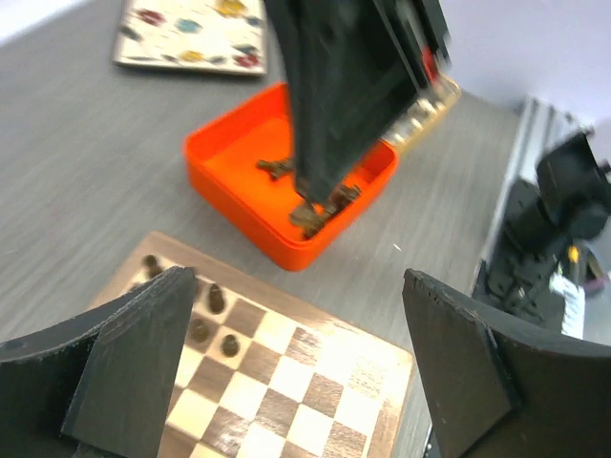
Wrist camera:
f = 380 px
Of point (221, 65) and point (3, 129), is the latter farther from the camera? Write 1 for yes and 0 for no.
0
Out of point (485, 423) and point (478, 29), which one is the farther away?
Point (478, 29).
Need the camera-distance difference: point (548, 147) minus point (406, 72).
~40 cm.
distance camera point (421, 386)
~36 cm.
